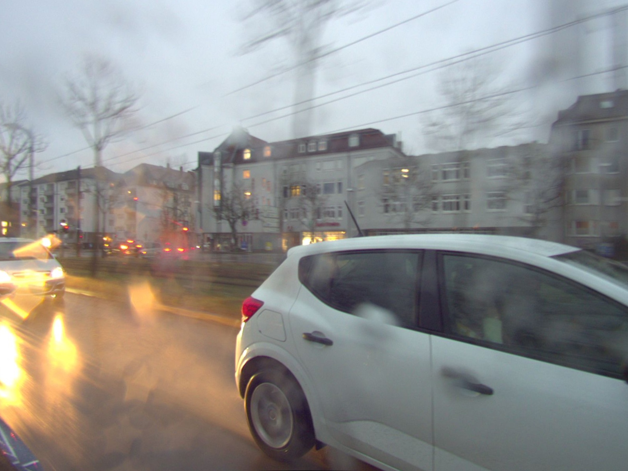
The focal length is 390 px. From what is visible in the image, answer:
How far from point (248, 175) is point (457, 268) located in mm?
64508

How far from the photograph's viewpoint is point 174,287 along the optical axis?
436 inches

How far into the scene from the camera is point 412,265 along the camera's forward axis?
218 centimetres

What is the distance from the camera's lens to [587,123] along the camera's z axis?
13.9 ft

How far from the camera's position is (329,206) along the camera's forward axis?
55.0 m

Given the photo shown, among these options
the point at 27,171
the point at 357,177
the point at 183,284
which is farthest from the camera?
the point at 357,177

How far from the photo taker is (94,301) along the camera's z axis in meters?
10.2

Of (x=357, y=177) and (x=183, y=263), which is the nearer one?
(x=183, y=263)

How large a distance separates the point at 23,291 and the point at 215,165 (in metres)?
55.0

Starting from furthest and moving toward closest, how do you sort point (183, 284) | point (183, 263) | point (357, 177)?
point (357, 177) > point (183, 263) > point (183, 284)

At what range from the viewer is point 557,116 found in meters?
4.33

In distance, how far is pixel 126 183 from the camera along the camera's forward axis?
109 feet

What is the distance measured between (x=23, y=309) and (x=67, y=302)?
102 centimetres

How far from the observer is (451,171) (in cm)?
4231

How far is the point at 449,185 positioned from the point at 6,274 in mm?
39782

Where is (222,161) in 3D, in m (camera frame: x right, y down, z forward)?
(-14.65, -11.69, 62.94)

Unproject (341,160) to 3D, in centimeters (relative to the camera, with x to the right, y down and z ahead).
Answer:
(383, -1011, 5420)

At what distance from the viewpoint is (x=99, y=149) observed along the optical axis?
42.9 feet

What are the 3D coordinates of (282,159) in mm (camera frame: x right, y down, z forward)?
(-4646, -11042, 58621)

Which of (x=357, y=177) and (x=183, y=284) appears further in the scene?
(x=357, y=177)

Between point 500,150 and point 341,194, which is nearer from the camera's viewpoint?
point 500,150

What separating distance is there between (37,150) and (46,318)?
1300cm

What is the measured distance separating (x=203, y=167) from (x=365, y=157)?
27.0 metres
